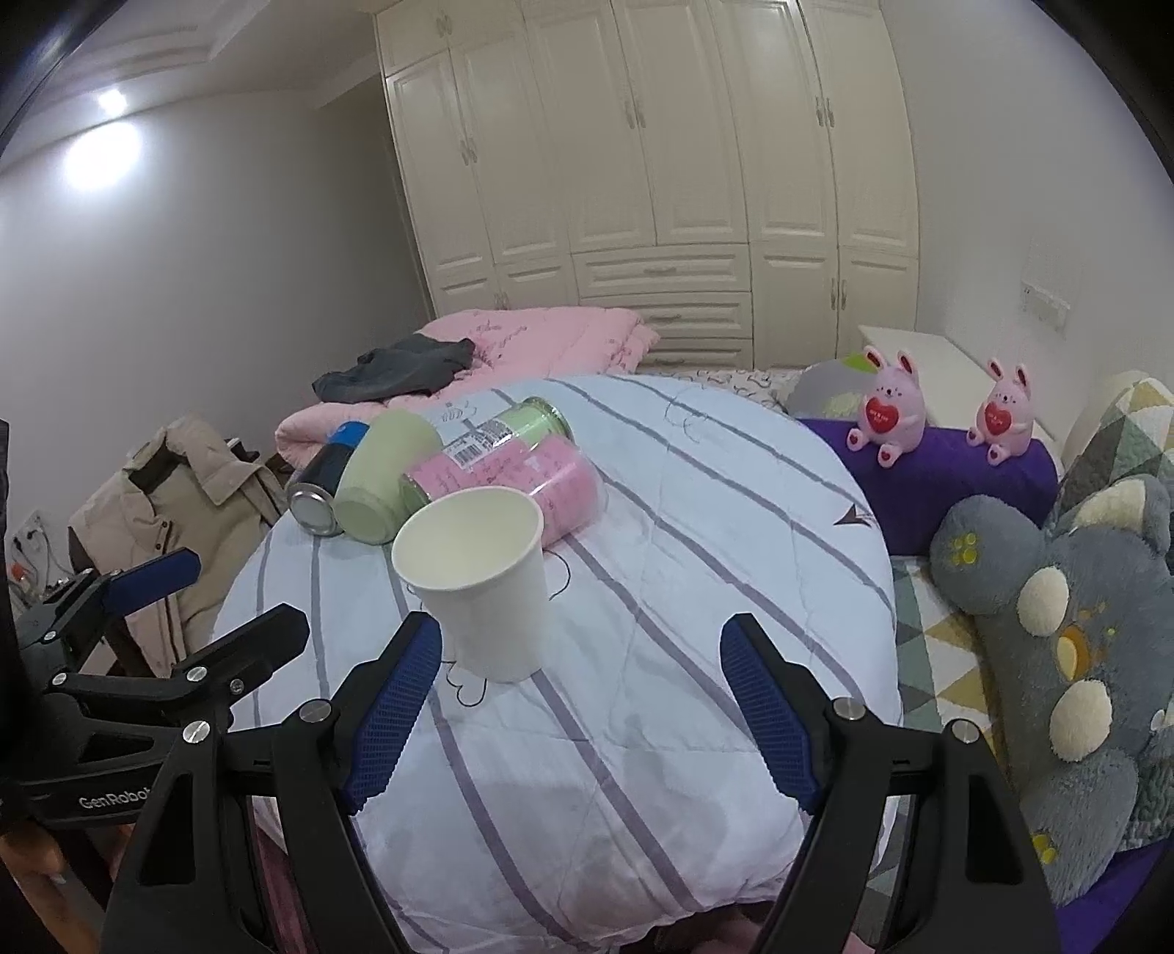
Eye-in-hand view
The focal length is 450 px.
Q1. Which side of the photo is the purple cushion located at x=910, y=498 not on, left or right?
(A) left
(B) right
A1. (A)

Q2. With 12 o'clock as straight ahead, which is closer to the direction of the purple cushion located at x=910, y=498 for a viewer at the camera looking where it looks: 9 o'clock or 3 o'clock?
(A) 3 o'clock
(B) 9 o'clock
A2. (A)

